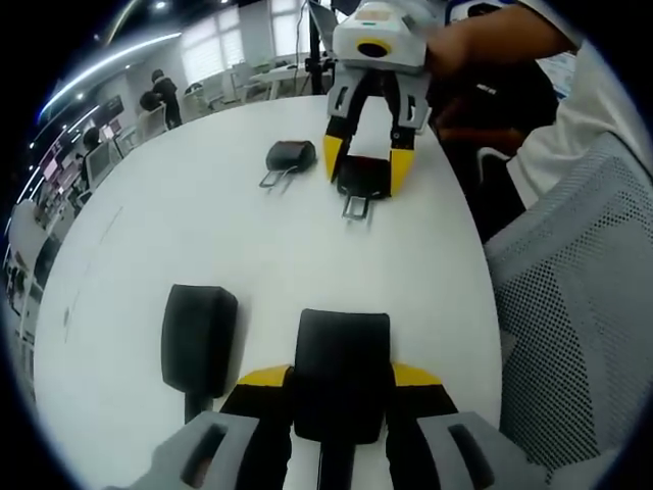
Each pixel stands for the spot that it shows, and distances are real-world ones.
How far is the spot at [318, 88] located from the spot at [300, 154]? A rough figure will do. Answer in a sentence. From the spot at [318, 88] to the spot at [300, 154] it is 71 centimeters.
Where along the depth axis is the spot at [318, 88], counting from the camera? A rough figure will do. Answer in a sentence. Seen from the camera, the spot at [318, 88] lies at a depth of 66 centimeters.
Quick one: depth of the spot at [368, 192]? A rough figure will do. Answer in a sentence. In camera coordinates, the spot at [368, 192] has a depth of 20 centimeters.
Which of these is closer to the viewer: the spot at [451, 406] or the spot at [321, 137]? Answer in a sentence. Comparing the spot at [451, 406] with the spot at [321, 137], the nearer to the camera is the spot at [451, 406].
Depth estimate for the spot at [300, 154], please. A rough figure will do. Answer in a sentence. Along the camera's viewing axis, the spot at [300, 154] is 22 centimeters out.
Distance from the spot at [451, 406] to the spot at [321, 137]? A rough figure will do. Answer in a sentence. Between the spot at [321, 137] and the spot at [451, 406], the distance is 34 centimeters.
